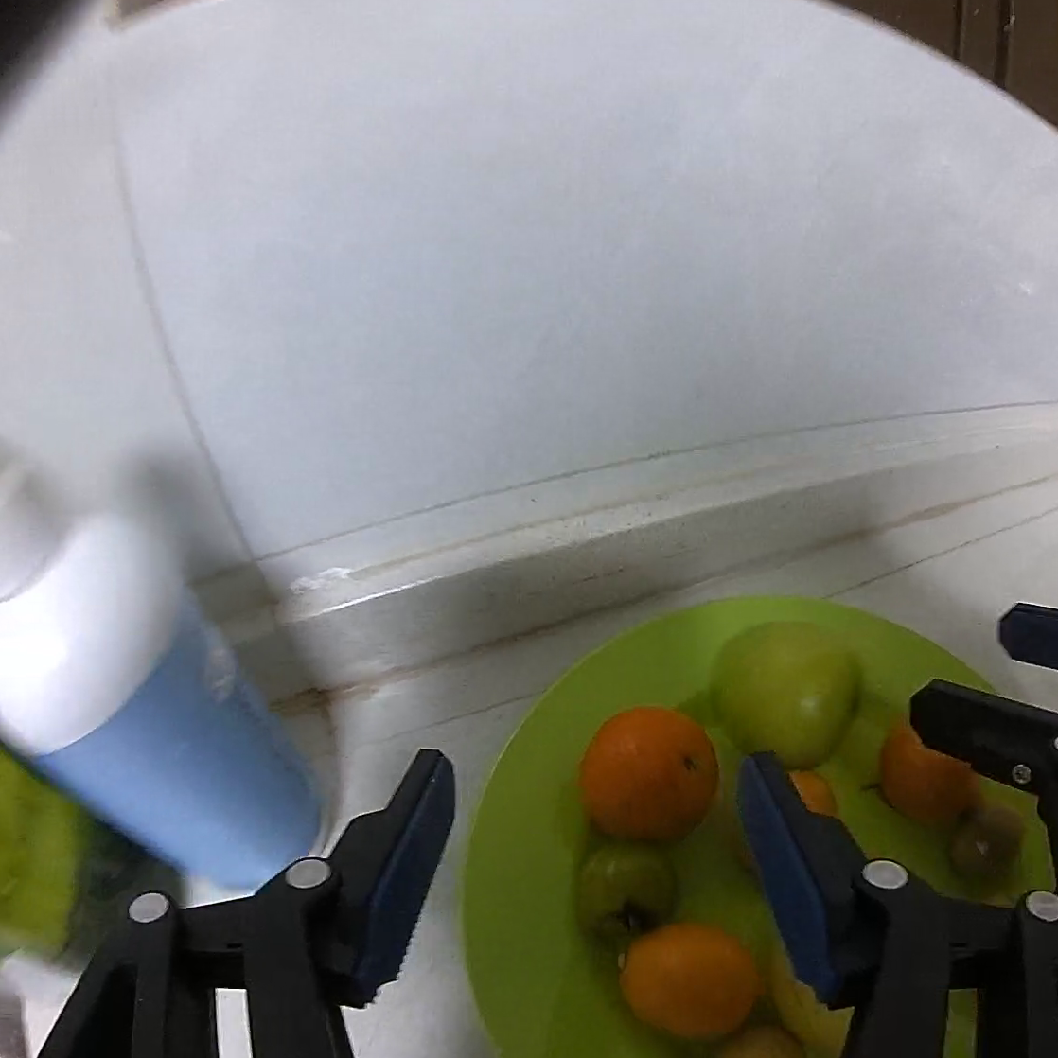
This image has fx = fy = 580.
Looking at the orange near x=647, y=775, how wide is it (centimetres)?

roughly 4.1 centimeters

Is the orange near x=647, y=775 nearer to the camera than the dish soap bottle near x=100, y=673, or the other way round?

the dish soap bottle

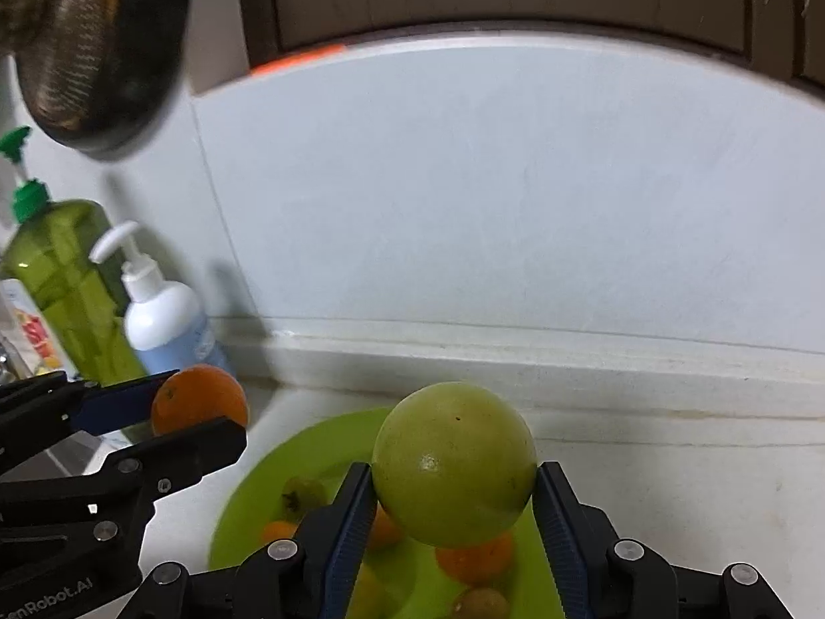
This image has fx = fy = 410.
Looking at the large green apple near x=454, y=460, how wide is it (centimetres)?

roughly 4.6 centimeters

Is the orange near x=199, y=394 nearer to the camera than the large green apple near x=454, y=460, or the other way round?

the large green apple

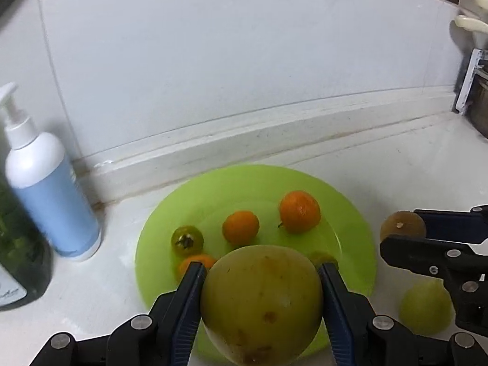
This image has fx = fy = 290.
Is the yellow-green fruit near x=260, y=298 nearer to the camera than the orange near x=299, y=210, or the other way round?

the yellow-green fruit

